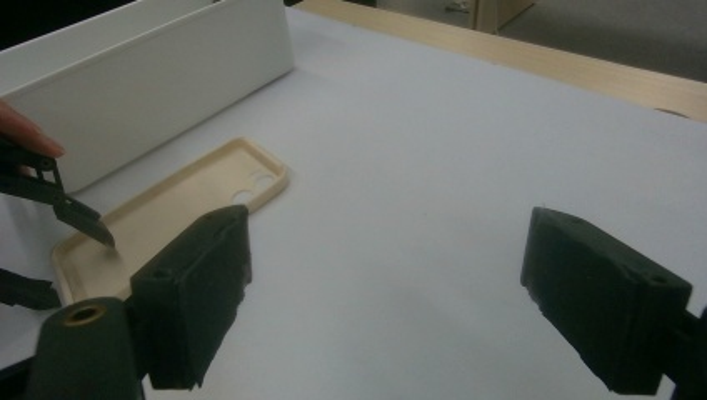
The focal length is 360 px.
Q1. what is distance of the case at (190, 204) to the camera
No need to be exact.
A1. Around 0.28 metres.

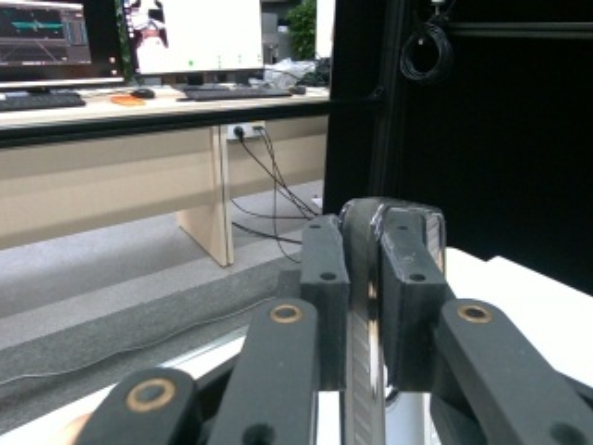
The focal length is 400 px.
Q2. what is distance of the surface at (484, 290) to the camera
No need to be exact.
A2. Around 0.57 metres.

